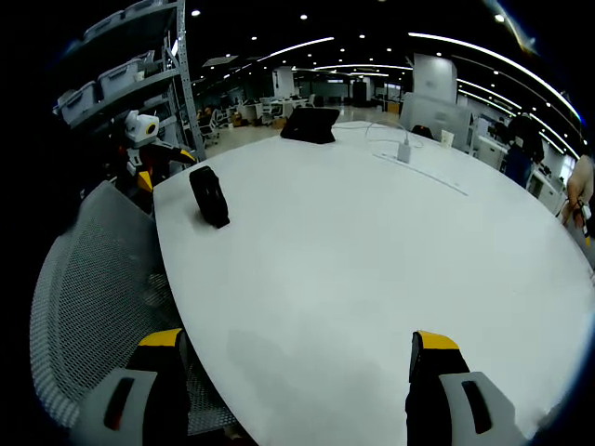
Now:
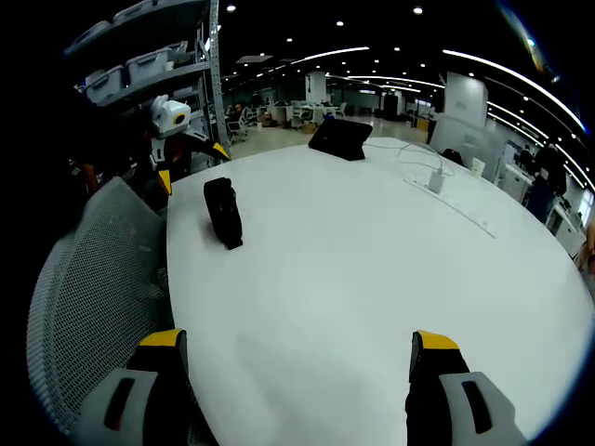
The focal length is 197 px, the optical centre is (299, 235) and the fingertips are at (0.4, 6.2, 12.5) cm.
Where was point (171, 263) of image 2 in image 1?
[165, 250]
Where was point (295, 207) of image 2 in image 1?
[273, 187]
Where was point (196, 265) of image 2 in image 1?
[189, 247]
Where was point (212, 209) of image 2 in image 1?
[199, 194]
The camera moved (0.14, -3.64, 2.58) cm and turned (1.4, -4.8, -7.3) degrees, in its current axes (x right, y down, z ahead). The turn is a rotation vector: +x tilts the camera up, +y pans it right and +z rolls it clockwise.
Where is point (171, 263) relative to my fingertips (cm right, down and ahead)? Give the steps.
Same point in image 1: (165, 250)
Lens distortion: too large to triangulate
Depth by eye ~ 25.7 cm
Right of the camera ~ -19.7 cm
Down from the camera ~ 4.3 cm
Offset = (right, down, depth) - fingertips = (-19.7, 4.3, 25.7) - (0.4, 6.2, 12.5) = (-20.1, -1.9, 13.2) cm
Would closing now pinch that exact spot? no
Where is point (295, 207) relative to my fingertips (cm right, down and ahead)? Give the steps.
Same point in image 1: (273, 187)
Lens distortion: too large to triangulate
Depth by eye ~ 34.7 cm
Right of the camera = (x - centre x) * depth / focal length = (295 - 299) * 34.7 / 197 = -0.7 cm
Down from the camera = (y - centre y) * depth / focal length = (207 - 235) * 34.7 / 197 = -4.9 cm
Offset = (right, down, depth) - fingertips = (-0.7, -4.9, 34.7) - (0.4, 6.2, 12.5) = (-1.1, -11.1, 22.2) cm
Would closing now pinch that exact spot? no
